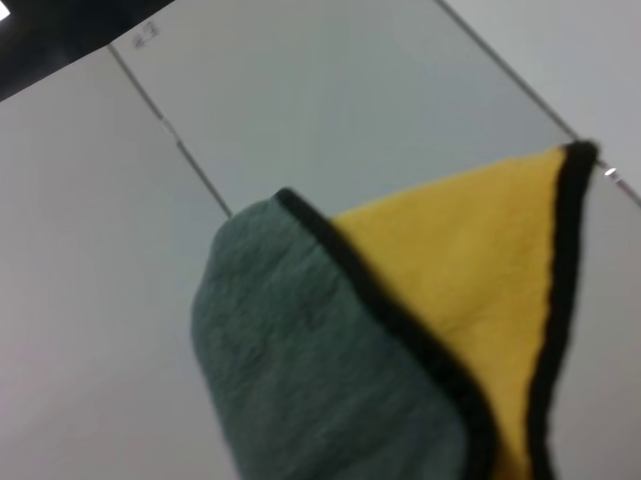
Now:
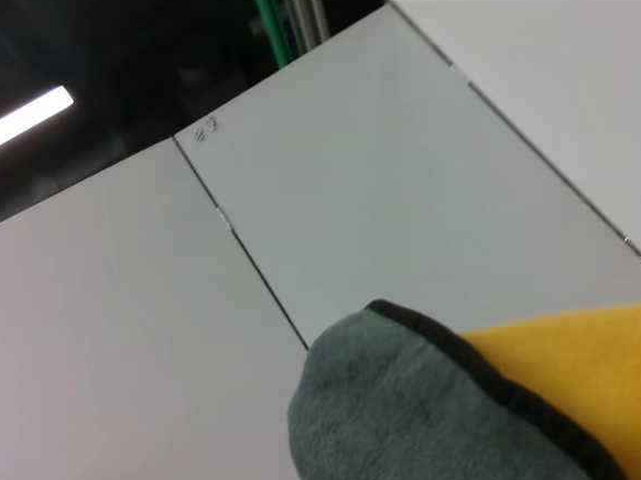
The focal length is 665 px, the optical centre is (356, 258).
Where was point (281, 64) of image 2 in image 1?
out of view
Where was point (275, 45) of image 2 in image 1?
out of view
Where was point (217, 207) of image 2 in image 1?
[161, 119]
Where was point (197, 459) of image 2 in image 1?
[152, 380]
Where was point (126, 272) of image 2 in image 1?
[66, 191]
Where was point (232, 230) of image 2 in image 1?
[179, 143]
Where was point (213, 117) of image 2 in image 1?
[151, 21]
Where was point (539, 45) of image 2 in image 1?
out of view
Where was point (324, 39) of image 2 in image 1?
out of view
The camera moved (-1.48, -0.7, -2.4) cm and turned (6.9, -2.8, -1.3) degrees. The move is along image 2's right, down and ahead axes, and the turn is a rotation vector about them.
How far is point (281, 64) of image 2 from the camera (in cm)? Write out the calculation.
Match in image 1: out of view, so can't triangulate
Estimated depth ~ 220.7 cm
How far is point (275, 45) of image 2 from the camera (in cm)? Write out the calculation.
Match in image 1: out of view, so can't triangulate
Estimated depth ~ 215.5 cm
